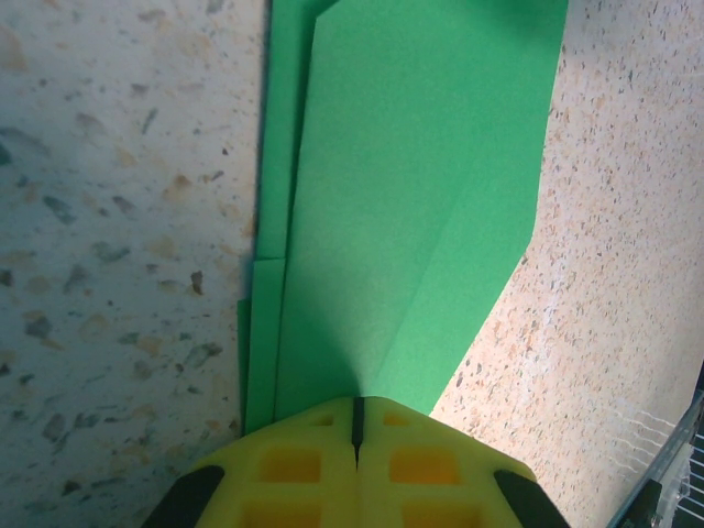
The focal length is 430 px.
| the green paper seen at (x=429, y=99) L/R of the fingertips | right |
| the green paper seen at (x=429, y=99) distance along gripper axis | 2.6 centimetres |
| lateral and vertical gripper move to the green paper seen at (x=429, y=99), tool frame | right: 1.4 centimetres, up: 6.3 centimetres |
